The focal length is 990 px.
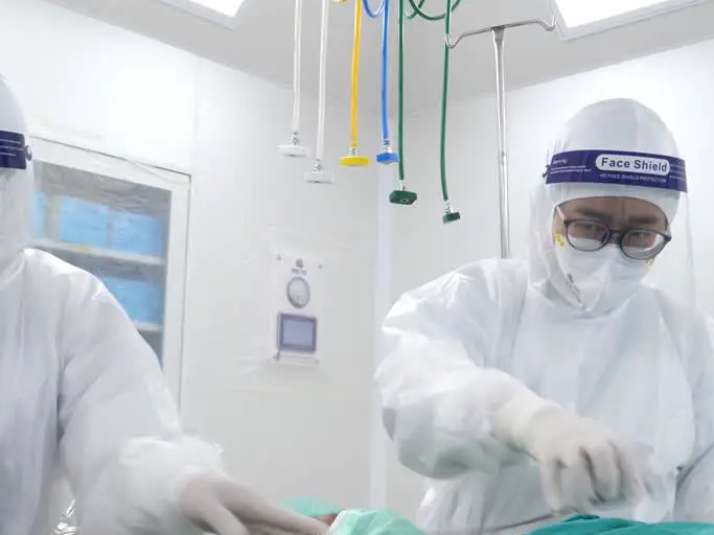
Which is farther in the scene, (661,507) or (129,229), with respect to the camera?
(129,229)

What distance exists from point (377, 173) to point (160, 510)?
8.34 feet

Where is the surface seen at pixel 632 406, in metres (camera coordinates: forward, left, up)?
(1.42, -0.39, -0.20)

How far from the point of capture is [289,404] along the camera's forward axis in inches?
121

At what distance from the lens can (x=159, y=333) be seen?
2.77 m

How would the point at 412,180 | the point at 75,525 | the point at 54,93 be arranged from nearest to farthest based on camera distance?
the point at 75,525 < the point at 54,93 < the point at 412,180

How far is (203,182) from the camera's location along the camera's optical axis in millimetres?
2938

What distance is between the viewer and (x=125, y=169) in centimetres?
272

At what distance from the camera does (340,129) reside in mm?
3340

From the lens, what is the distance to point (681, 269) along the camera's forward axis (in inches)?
59.8

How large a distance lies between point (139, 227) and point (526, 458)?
178 cm

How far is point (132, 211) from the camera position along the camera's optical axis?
2730 mm

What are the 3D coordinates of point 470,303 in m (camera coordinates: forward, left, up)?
(1.49, -0.17, -0.05)

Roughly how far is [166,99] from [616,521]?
225cm

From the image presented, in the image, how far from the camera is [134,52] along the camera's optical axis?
2.80m

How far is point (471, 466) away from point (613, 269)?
1.29ft

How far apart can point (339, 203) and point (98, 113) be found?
93 cm

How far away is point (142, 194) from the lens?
2.77m

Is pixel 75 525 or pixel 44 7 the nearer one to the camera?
pixel 75 525

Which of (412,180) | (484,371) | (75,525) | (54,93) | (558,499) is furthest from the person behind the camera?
(412,180)

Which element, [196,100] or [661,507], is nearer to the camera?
[661,507]

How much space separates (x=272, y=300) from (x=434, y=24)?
1.01 meters

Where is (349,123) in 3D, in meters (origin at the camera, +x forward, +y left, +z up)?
(3.35, 0.02, 0.48)
